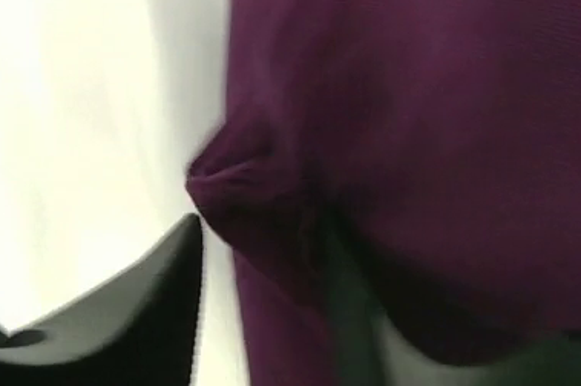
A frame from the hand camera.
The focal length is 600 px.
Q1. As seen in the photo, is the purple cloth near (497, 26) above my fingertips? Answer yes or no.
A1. yes

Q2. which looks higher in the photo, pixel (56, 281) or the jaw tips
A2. the jaw tips

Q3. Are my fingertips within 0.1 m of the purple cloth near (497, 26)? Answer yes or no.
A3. yes

